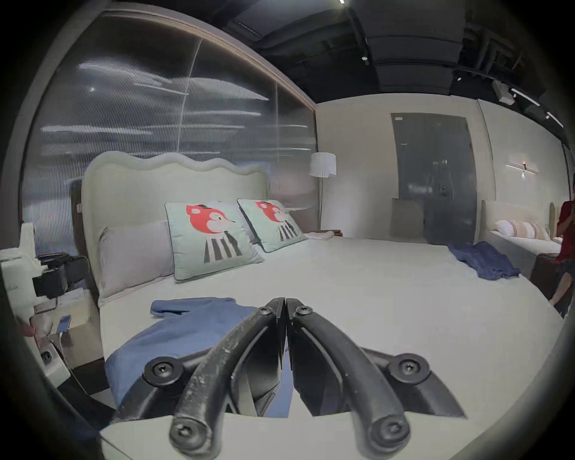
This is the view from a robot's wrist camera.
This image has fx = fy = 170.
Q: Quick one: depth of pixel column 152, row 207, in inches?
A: 30.5 inches
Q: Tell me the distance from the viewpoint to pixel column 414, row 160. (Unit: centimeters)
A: 202.1 centimeters
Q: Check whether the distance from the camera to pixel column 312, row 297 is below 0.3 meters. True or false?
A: false
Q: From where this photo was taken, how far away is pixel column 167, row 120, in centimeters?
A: 81.0 centimeters
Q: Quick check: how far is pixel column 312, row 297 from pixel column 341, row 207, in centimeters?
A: 249.1 centimeters
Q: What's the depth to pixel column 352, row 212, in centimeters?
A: 266.2 centimeters
